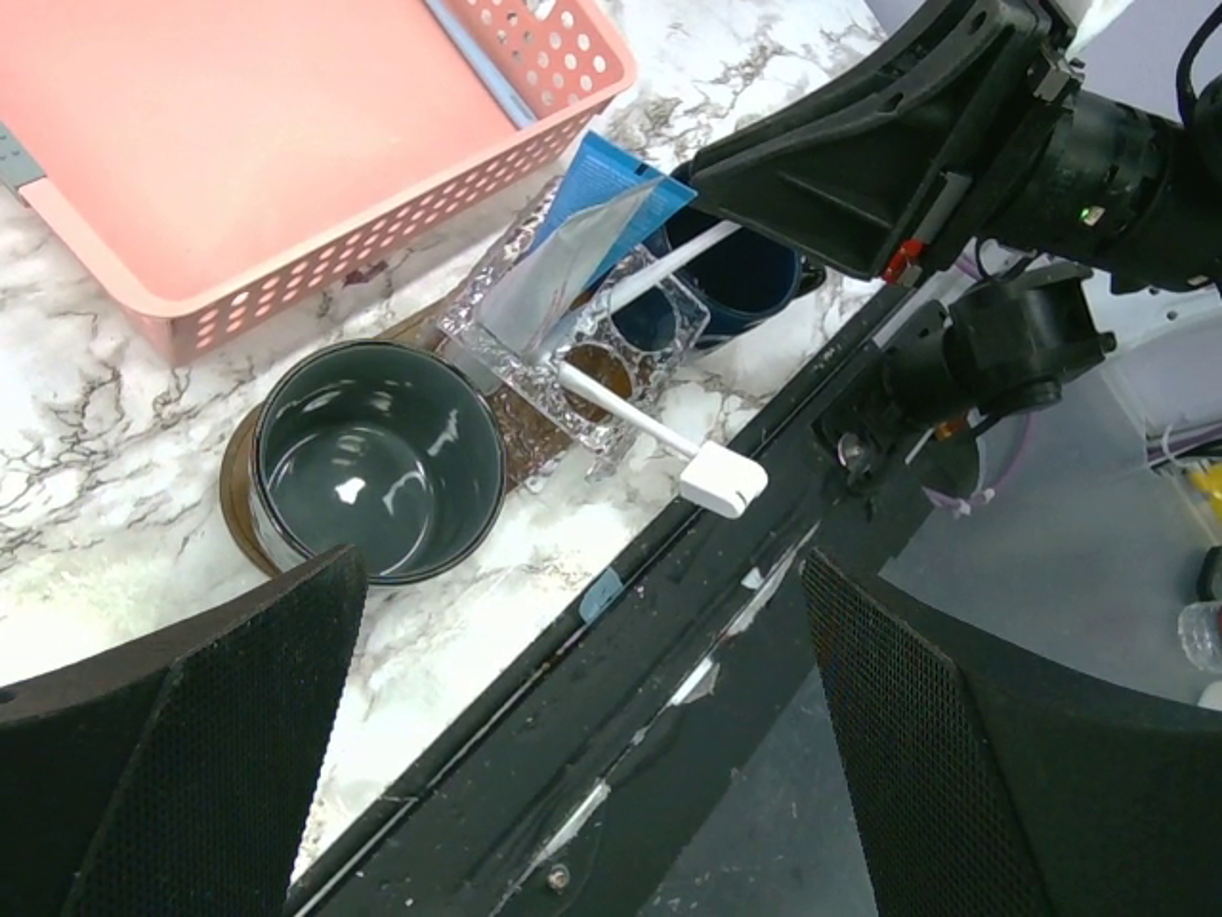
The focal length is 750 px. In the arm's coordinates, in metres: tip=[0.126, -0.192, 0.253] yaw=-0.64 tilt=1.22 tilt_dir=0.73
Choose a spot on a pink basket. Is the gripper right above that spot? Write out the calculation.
Pink basket: pixel (222, 153)
Going straight down, the gripper lands at: (362, 642)
Error right in the image ≈ -0.094 m
Error up in the image ≈ 0.238 m
Image right, in the arm's axes = (cos(yaw), sin(yaw)) = (cos(-0.64), sin(-0.64)) = (0.802, -0.597)
Image up, in the arm's axes = (-sin(yaw), cos(yaw)) = (0.597, 0.802)
Move = error right × image right + error up × image up = -0.094 × (0.802, -0.597) + 0.238 × (0.597, 0.802) = (0.067, 0.247) m
Goal = tip + move = (0.126, -0.192) + (0.067, 0.247) = (0.193, 0.055) m
Length of the move = √(0.067² + 0.247²) = 0.256 m
Lined up (within 0.02 m)? 0.256 ≥ 0.02, so no
